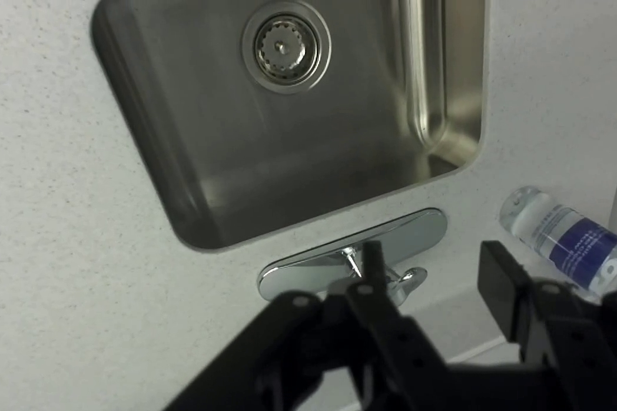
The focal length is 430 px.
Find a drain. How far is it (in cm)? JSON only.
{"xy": [287, 36], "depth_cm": 56.1}
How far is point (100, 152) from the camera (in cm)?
38.4
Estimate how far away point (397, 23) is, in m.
0.58
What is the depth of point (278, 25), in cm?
54.9
